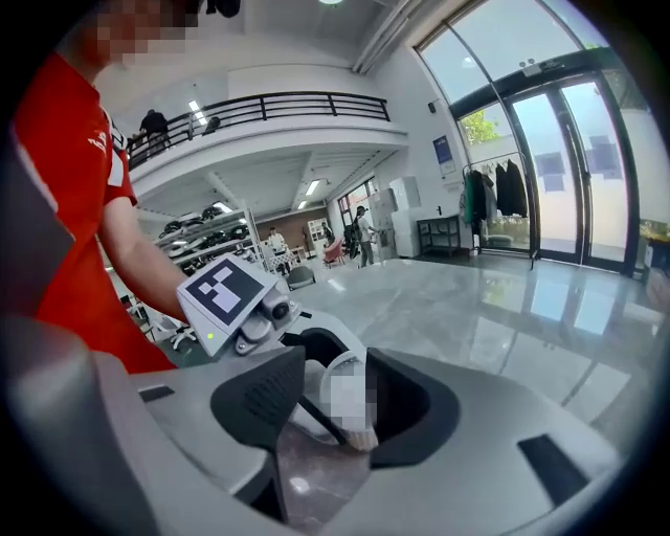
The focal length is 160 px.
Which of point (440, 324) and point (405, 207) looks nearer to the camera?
point (440, 324)

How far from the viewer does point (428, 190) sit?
8.204 ft

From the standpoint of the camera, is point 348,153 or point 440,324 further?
point 348,153

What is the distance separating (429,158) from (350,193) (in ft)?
8.512

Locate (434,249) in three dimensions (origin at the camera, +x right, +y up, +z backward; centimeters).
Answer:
(186.6, 30.5, -260.9)

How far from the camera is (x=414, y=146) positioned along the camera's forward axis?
238.2cm

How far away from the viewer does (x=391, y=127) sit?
7.518 feet

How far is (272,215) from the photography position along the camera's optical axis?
455.5 cm

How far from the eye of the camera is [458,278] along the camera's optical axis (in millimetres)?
355

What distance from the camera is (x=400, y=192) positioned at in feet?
9.401

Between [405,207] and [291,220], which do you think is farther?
[291,220]

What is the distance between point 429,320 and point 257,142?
276.5cm

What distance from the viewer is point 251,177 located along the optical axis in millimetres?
2979

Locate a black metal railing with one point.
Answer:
[272,105]

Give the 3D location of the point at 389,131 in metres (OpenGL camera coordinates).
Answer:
(1.070, 2.556, -2.362)

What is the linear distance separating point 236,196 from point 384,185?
385.5 centimetres

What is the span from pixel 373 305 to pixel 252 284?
0.304m

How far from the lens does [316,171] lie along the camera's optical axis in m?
3.693
